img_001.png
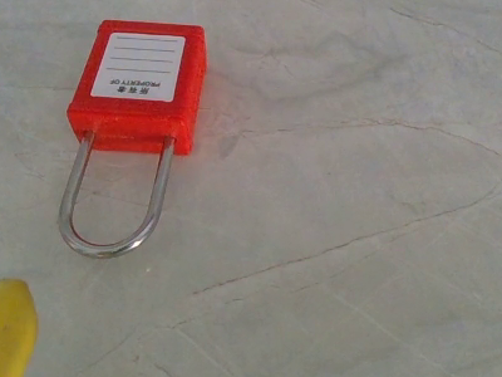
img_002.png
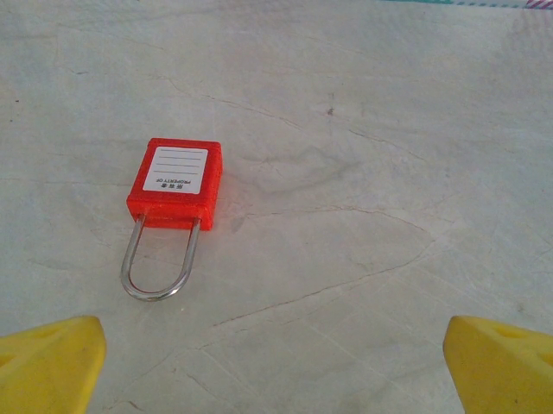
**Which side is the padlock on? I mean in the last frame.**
Left.

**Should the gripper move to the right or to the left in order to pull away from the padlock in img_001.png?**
Right.

